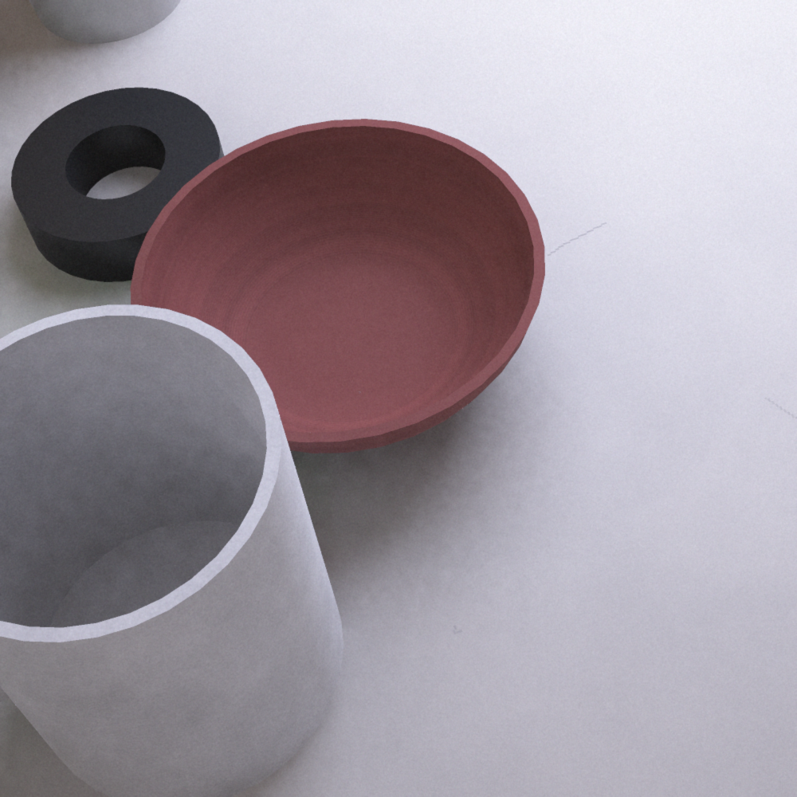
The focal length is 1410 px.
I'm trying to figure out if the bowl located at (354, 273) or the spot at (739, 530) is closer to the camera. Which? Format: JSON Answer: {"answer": "spot at (739, 530)"}
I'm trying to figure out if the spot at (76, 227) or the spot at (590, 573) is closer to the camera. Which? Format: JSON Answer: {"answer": "spot at (590, 573)"}
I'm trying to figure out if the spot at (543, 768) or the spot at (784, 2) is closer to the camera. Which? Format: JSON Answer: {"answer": "spot at (543, 768)"}
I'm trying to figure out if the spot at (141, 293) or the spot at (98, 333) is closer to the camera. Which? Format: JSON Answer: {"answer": "spot at (98, 333)"}
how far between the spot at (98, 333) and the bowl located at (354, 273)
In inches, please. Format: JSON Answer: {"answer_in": 5.0}
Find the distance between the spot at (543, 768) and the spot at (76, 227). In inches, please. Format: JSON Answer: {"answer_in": 8.4}
